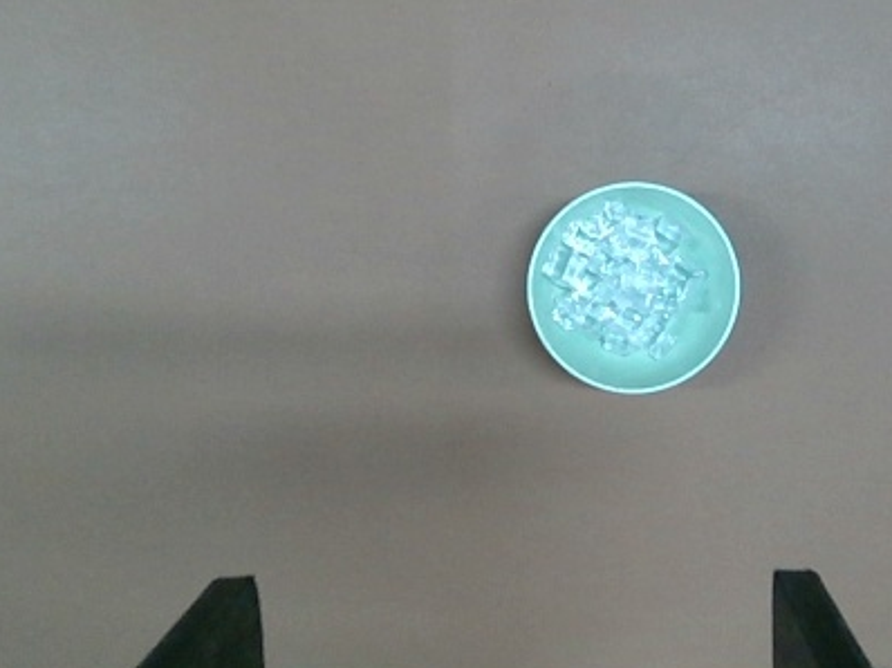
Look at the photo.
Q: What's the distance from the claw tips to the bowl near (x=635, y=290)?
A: 417 millimeters
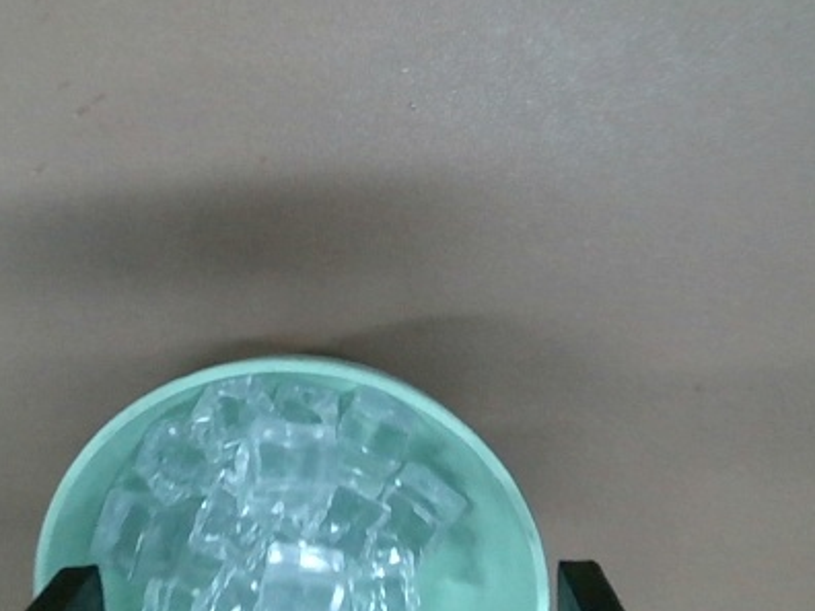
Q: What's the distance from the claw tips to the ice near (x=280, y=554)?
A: 73 millimeters
